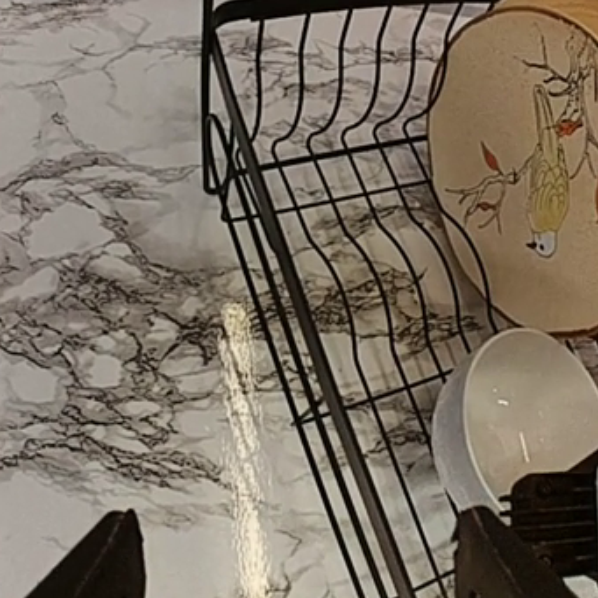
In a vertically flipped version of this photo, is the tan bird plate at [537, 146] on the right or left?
right
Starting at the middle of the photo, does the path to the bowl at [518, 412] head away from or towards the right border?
towards
